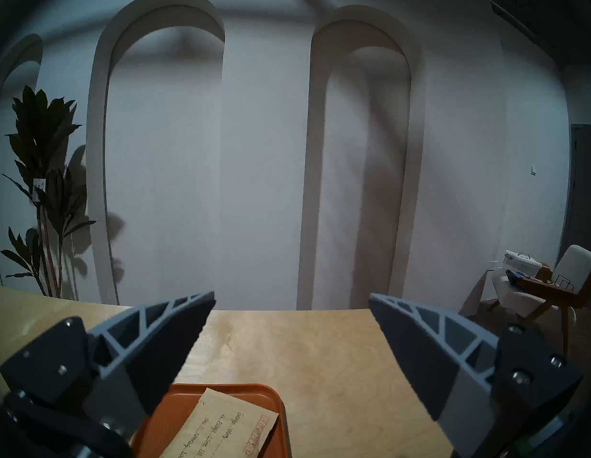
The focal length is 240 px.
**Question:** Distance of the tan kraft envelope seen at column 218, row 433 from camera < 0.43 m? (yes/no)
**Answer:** Yes

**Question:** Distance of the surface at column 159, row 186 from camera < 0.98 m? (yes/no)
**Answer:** No

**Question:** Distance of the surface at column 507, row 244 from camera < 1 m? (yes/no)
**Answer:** No

